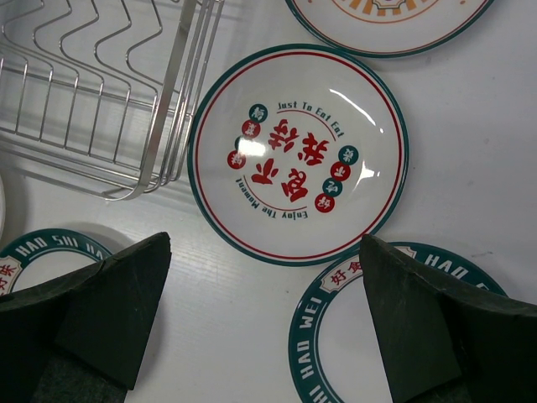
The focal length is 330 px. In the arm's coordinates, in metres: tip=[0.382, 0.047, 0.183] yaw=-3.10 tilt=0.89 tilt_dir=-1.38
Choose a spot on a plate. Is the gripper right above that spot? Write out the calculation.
Plate: at (299, 144)
Where the gripper would land: (301, 218)
Offset right in the image ≈ -0.003 m
Offset up in the image ≈ 0.070 m
Image right, in the arm's axes = (cos(yaw), sin(yaw)) = (cos(-3.10), sin(-3.10)) = (-0.999, -0.042)
Image up, in the arm's axes = (-sin(yaw), cos(yaw)) = (0.042, -0.999)
Move = offset right · image right + offset up · image up = -0.003 · (-0.999, -0.042) + 0.070 · (0.042, -0.999) = (0.006, -0.070) m
New position = tip + move = (0.382, 0.047) + (0.006, -0.070) = (0.388, -0.023) m
Length of the move = √(0.006² + (-0.070)²) = 0.070 m
Lined up (within 0.02 m)? 0.070 ≥ 0.02, so no
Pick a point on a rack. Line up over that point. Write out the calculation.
Rack: at (99, 100)
Where the gripper would land: (301, 218)
Offset right in the image ≈ -0.216 m
Offset up in the image ≈ 0.123 m
Image right, in the arm's axes = (cos(yaw), sin(yaw)) = (cos(-3.10), sin(-3.10)) = (-0.999, -0.042)
Image up, in the arm's axes = (-sin(yaw), cos(yaw)) = (0.042, -0.999)
Move = offset right · image right + offset up · image up = -0.216 · (-0.999, -0.042) + 0.123 · (0.042, -0.999) = (0.221, -0.114) m
New position = tip + move = (0.382, 0.047) + (0.221, -0.114) = (0.603, -0.067) m
Length of the move = √(0.221² + (-0.114)²) = 0.249 m
Lined up to begin with (within 0.02 m)? 0.249 ≥ 0.02, so no
